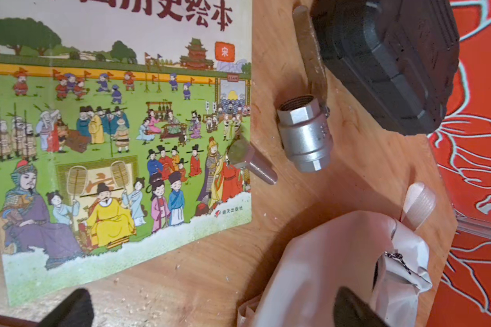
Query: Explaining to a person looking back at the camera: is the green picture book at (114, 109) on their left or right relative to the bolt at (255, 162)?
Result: Right.
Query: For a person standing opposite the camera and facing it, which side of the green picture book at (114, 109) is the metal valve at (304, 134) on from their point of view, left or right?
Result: Left.
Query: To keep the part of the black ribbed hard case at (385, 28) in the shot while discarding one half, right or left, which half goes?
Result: Left.
